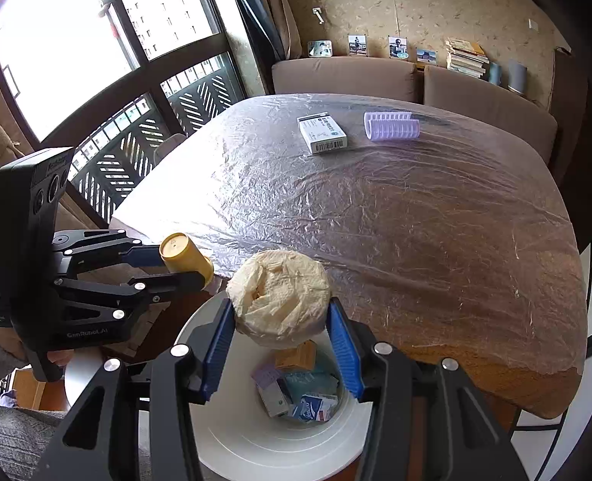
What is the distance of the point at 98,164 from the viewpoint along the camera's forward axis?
86.0 cm

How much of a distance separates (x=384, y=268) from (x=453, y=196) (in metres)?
0.128

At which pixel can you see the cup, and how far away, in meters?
(184, 256), 0.149 meters

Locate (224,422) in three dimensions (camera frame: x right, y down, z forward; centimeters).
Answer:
(-10.6, 27.9, 27.1)

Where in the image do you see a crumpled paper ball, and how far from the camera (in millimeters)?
[281, 293], 110 millimeters

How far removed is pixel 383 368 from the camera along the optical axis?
0.218 feet

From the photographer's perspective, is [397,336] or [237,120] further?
[237,120]

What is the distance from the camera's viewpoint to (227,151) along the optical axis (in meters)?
0.349

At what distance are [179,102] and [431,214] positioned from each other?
5.068 ft

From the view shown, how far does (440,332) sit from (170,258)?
20.0cm

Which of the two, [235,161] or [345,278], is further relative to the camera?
[235,161]

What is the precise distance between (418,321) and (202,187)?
0.970ft

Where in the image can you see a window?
(101,68)

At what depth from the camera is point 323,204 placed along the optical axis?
0.237 metres

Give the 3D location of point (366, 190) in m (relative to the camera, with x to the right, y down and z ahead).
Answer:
(0.074, -0.052, 0.238)

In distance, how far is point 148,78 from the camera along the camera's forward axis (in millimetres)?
830

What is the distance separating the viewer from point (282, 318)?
0.104 metres

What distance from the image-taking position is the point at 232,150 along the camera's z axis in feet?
1.141

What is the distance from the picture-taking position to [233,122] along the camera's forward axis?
42.7cm

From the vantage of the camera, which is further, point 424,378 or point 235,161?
point 235,161
